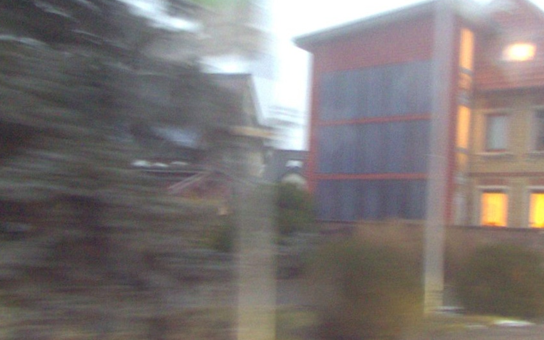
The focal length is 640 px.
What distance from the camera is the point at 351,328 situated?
789cm

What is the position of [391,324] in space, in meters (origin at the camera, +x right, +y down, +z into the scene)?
(1.50, 1.88, 7.96)

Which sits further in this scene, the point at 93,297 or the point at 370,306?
the point at 370,306

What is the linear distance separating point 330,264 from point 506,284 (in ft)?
13.8

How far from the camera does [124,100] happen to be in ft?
25.8

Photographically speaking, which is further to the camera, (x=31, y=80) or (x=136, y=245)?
(x=136, y=245)

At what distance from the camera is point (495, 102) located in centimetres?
2625

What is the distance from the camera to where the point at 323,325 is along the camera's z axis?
814cm

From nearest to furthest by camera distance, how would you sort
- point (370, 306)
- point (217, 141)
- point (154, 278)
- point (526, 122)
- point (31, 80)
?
point (31, 80) < point (217, 141) < point (370, 306) < point (154, 278) < point (526, 122)

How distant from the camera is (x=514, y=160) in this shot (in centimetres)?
2641

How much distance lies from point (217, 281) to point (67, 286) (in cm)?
180

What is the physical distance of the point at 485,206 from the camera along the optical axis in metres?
26.2

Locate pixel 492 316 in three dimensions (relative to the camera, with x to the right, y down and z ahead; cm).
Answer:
(349, 224, 1012)

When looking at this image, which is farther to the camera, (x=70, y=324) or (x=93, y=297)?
(x=93, y=297)

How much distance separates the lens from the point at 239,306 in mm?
11955

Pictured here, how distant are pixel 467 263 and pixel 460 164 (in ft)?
48.3

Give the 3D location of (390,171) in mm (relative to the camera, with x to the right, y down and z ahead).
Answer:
(4701, 105, 25805)

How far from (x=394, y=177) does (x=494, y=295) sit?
14877 mm

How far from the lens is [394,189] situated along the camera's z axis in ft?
83.9

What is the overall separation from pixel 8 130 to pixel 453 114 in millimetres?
20380

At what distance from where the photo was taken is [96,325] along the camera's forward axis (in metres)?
7.10

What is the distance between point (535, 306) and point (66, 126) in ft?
27.2

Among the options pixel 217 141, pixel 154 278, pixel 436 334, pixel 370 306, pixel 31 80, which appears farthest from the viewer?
pixel 154 278
